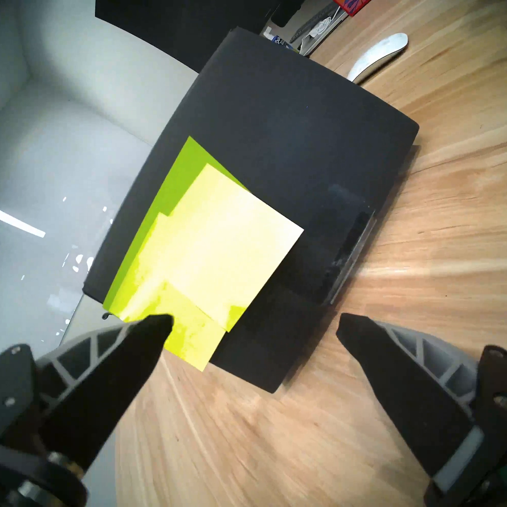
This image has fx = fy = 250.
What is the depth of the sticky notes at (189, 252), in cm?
16.4
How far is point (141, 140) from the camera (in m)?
2.586
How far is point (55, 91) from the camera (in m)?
2.188
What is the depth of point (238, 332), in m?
0.163
